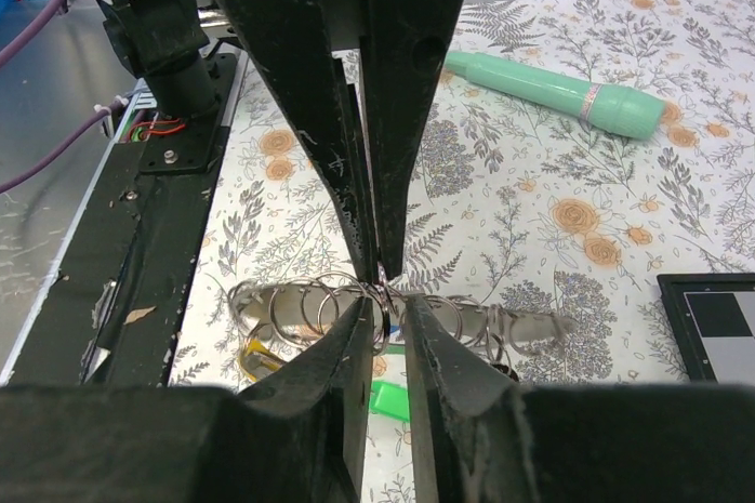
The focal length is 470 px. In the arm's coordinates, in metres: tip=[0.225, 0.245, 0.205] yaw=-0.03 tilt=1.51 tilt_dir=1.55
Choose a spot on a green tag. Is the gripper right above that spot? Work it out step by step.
Green tag: at (387, 394)
Where the gripper would land: (405, 453)
Error right in the image: about -0.012 m
Error up in the image: about 0.039 m
Image right, in the arm's axes = (cos(yaw), sin(yaw)) = (cos(-0.03), sin(-0.03)) = (1.000, -0.030)
Image up, in the arm's axes = (-sin(yaw), cos(yaw)) = (0.030, 1.000)
Move = error right * image right + error up * image up = -0.012 * (1.000, -0.030) + 0.039 * (0.030, 1.000) = (-0.011, 0.039) m
Goal = tip + move = (0.225, 0.245) + (-0.011, 0.039) = (0.214, 0.284) m
Length of the move = sqrt((-0.011)^2 + 0.039^2) = 0.041 m
Lined up (within 0.02 m)? 0.041 >= 0.02, so no
